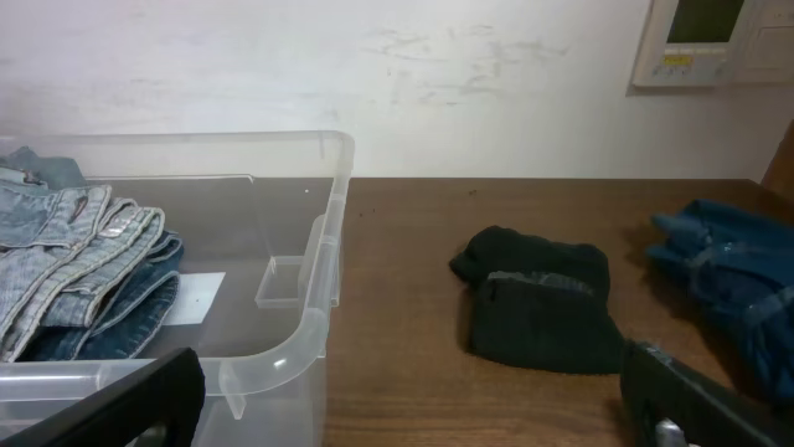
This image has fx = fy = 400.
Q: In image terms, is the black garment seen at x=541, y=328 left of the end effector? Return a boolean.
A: false
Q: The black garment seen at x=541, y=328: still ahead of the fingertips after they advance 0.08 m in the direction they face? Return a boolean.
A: true
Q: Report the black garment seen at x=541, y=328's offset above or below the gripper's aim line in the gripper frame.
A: down 0.130 m
